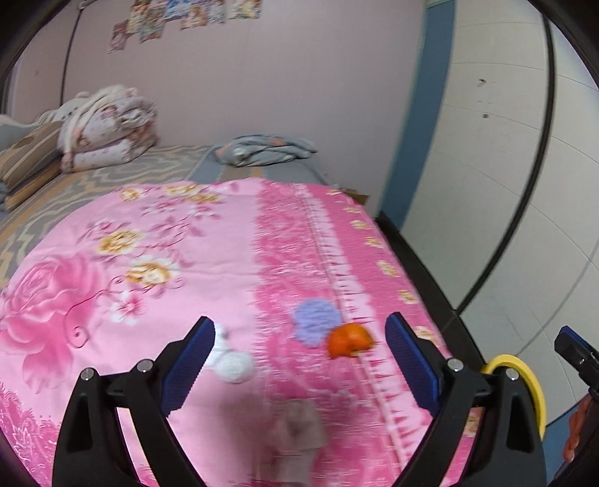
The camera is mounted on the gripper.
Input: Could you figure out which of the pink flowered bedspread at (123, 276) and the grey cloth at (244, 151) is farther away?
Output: The grey cloth.
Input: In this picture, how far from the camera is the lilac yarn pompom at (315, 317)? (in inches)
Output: 10.5 inches.
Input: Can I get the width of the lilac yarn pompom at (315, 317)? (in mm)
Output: 60 millimetres.
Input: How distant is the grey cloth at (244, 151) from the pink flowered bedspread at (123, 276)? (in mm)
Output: 838 millimetres.
